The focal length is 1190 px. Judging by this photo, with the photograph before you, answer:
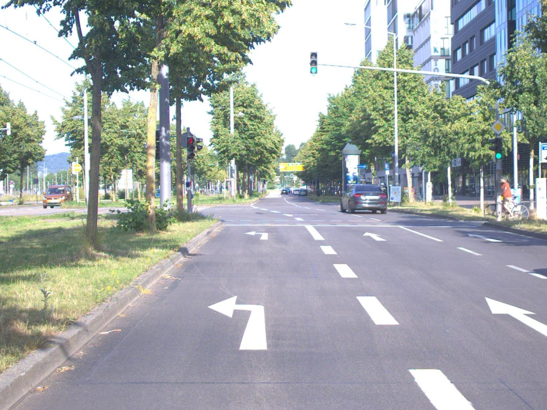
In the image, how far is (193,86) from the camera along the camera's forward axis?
1476 inches

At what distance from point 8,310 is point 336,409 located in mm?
5331

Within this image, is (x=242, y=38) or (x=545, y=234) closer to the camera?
(x=242, y=38)

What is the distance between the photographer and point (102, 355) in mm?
10498

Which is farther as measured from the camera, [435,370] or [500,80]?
[500,80]

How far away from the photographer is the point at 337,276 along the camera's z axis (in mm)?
18824

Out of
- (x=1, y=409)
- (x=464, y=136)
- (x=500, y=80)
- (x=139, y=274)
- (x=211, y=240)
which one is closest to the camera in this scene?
(x=1, y=409)

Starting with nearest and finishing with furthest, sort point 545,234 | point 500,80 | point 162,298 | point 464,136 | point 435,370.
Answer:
point 435,370
point 162,298
point 545,234
point 500,80
point 464,136

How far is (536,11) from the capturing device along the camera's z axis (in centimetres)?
2981

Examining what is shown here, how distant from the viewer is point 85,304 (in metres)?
12.8

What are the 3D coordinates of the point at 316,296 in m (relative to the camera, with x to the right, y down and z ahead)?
(0.57, 1.20, 15.74)

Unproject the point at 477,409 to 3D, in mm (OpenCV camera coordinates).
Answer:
(1361, 1351, 7910)

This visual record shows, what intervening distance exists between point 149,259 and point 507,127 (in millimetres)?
26658

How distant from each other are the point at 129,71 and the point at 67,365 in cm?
1233

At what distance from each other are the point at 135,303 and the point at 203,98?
28.5m

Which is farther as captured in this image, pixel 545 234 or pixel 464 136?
pixel 464 136

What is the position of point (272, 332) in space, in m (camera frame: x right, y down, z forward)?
(-0.01, 1.27, 11.92)

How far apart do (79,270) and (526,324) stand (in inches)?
276

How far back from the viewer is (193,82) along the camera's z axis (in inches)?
1480

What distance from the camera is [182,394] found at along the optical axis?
850 centimetres

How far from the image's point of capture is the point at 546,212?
40.1m

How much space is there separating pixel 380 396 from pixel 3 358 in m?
2.90

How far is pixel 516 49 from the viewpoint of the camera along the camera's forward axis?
39640mm
